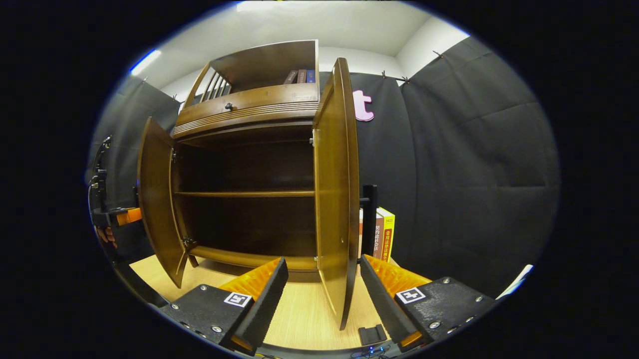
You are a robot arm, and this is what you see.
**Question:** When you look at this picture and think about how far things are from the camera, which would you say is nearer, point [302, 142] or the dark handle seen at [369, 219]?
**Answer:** the dark handle seen at [369, 219]

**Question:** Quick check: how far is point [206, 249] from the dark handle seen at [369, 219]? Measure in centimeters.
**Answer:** about 67.9 cm

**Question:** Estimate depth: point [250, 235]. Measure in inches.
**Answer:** about 29.7 in

